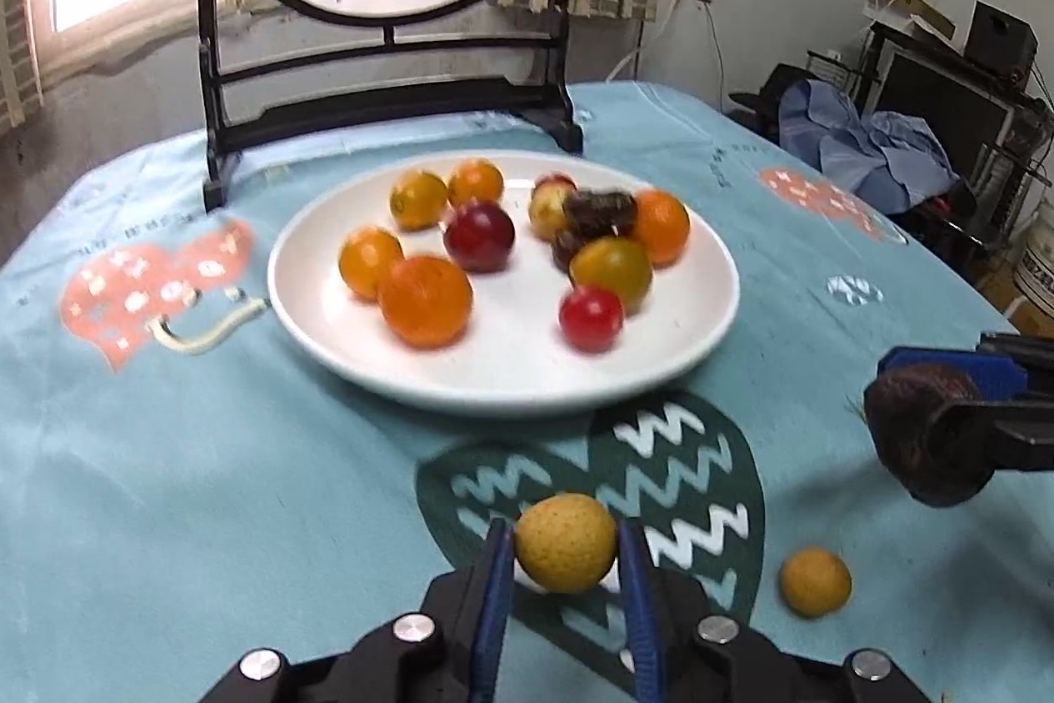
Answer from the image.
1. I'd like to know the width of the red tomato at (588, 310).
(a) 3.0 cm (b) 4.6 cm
(a)
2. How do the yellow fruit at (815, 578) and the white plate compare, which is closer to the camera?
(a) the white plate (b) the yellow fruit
(b)
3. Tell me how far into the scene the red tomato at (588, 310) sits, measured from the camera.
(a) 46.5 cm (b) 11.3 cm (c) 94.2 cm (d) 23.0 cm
(d)
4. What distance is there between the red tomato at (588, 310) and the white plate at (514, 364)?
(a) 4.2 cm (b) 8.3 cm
(a)
